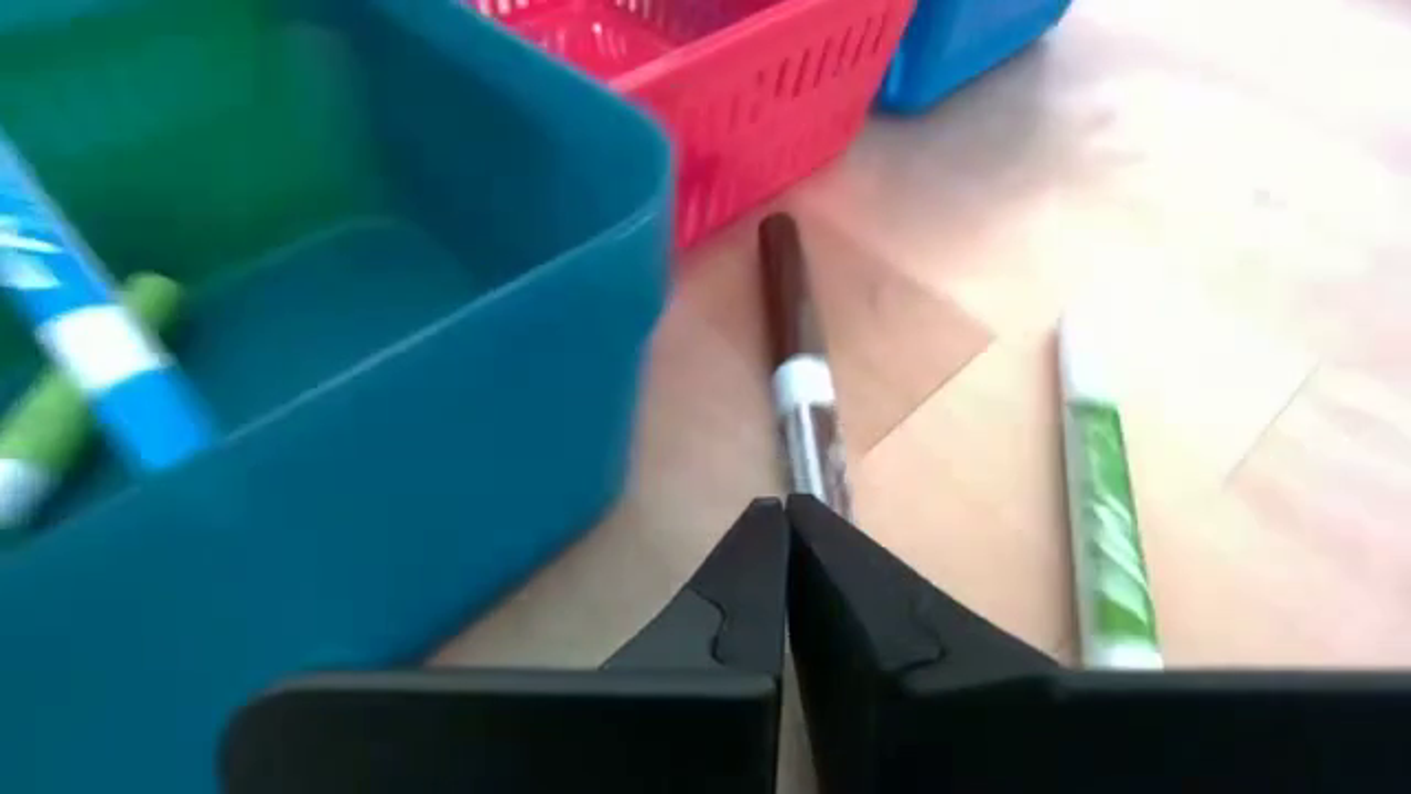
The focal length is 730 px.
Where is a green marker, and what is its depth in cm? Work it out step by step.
Position in the image: (1110, 570)
Edges: (1069, 499), (1132, 490)
Span in pixels = sqrt((1132 - 1069)^2 + (499 - 490)^2) = 64 px
Actual span: about 1.0 cm
Depth = focal length * actual span / span in pixels = 730 * 1.0 / 64 = 11.4 cm
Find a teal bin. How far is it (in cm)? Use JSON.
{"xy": [340, 157], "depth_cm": 16.3}
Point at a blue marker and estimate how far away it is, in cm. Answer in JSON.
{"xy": [120, 367], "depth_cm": 9.7}
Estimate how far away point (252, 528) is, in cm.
7.0
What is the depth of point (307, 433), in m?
0.067
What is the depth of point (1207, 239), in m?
0.185
